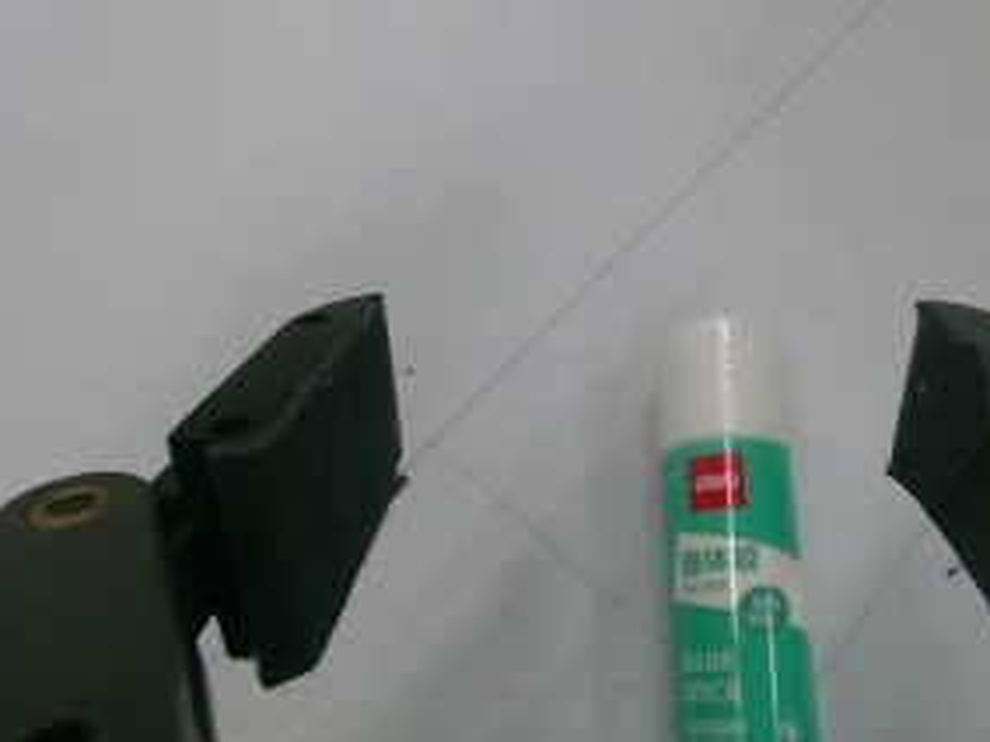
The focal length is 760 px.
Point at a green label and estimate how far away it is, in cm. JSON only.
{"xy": [743, 684], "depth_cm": 12.4}
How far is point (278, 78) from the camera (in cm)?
20.3
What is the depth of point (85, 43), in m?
0.206
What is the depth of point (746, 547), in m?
0.132
